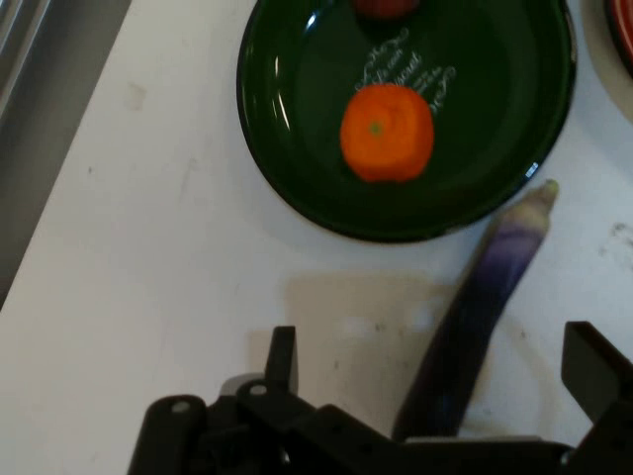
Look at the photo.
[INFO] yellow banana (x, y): not found
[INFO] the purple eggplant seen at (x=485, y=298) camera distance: 0.38 m
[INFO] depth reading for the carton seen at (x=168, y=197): carton not found
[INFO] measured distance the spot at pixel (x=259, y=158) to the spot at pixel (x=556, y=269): 0.22 m
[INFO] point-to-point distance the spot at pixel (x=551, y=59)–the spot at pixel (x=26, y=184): 0.48 m
